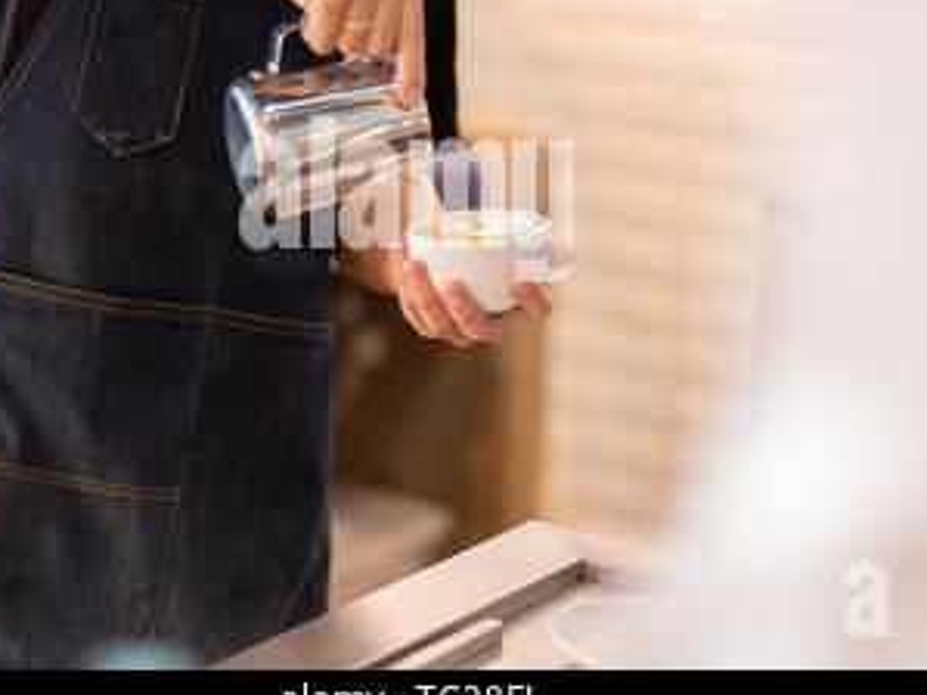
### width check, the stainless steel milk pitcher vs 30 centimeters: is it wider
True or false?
False.

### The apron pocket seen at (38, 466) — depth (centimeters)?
About 156 centimeters.

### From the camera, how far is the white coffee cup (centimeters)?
About 144 centimeters.

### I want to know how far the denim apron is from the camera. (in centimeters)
About 156 centimeters.

